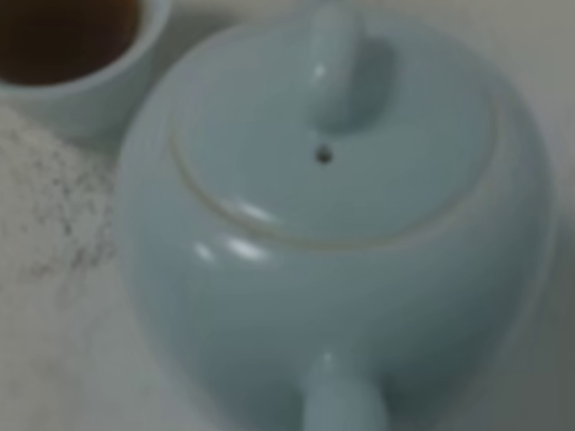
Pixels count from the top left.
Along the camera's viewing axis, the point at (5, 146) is 23 cm out.
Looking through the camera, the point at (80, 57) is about 21 cm away.
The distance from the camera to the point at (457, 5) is 25 cm.
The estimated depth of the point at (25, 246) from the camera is 22 cm.
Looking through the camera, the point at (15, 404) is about 20 cm away.
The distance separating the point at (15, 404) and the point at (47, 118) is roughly 7 cm.
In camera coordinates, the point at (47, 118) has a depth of 20 cm.
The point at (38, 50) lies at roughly 21 cm from the camera.
